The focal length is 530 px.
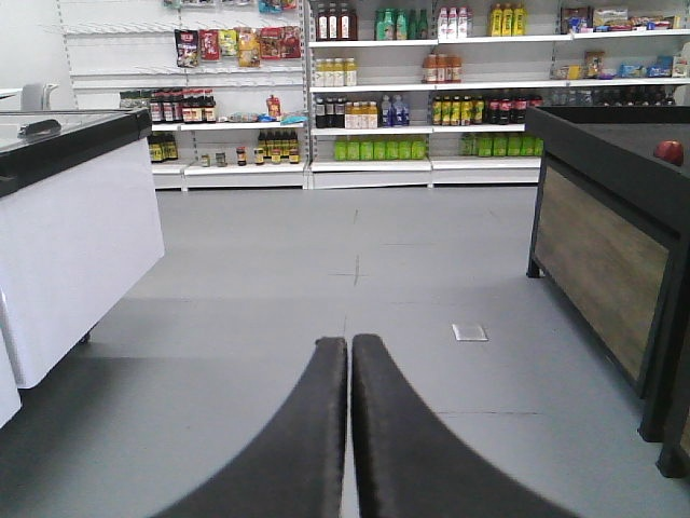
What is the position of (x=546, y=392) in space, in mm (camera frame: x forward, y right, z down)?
(1671, 636, 467)

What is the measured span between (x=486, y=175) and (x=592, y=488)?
9.504ft

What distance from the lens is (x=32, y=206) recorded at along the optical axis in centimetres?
120.2

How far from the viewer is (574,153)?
1730 mm

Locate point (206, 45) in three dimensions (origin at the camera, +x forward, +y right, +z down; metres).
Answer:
(4.079, -1.026, -1.493)

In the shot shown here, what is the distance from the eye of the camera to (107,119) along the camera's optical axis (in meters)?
1.567

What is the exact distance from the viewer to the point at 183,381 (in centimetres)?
177.7

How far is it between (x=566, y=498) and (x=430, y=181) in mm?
2910

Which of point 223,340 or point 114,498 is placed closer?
point 114,498

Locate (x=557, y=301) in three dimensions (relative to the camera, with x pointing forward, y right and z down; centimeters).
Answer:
(223.8, 90.3, 24.8)

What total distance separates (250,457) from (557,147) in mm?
1996

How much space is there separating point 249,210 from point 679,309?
271.9cm

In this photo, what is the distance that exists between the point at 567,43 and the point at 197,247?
10.028ft

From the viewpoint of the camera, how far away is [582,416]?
1565mm

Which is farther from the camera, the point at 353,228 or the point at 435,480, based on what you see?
the point at 353,228

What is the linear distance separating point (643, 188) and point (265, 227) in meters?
2.294

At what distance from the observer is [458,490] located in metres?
0.064

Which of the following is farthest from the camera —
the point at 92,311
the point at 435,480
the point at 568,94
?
the point at 568,94

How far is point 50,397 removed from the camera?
172.3 cm

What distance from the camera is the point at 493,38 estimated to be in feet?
12.323

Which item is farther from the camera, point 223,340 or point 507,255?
point 507,255

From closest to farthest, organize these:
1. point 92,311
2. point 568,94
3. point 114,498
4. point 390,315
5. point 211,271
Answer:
point 114,498 < point 92,311 < point 390,315 < point 211,271 < point 568,94

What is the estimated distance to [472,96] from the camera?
13.234 ft
